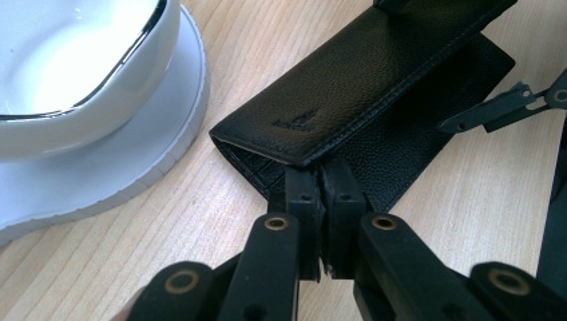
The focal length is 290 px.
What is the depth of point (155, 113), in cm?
16.1
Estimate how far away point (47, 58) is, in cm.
16.1
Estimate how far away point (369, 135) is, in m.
0.17
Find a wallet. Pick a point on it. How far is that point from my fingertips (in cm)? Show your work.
Where the fingertips would meet: at (308, 179), depth ≈ 11.4 cm
Wallet: at (408, 67), depth ≈ 11.3 cm
Ahead = object depth - fingertip depth = 11.3 - 11.4 = -0.1 cm
Right of the fingertips ≈ 3.9 cm
Down from the fingertips ≈ -4.4 cm
Distance = √(ahead² + right² + down²) = √((-0.1)² + 3.9² + (-4.4)²) = 5.9 cm
